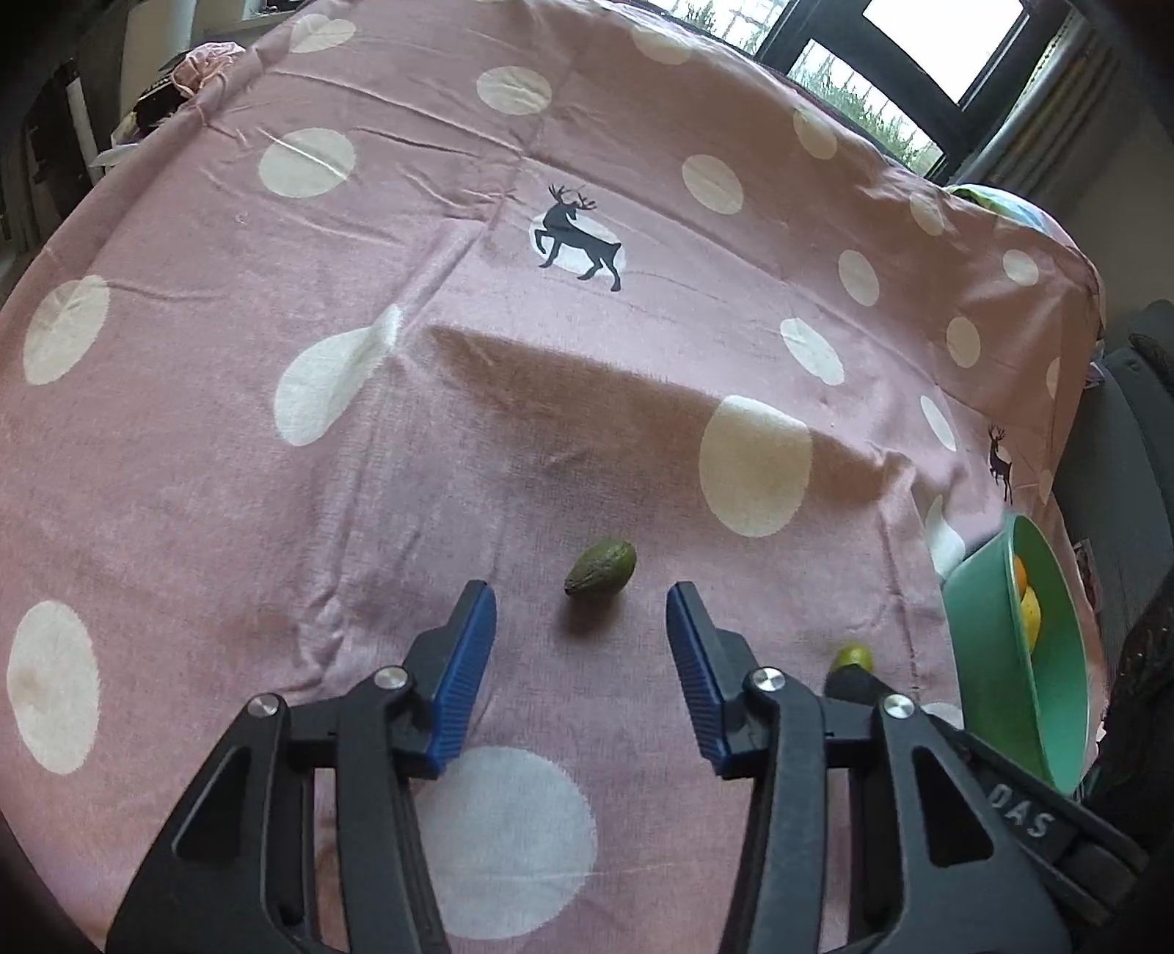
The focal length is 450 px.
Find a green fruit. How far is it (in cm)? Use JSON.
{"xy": [605, 568], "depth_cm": 14.7}
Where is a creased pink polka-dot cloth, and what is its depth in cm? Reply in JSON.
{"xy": [303, 389], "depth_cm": 15.5}
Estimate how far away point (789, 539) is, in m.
0.198
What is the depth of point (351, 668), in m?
0.096
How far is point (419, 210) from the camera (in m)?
0.229
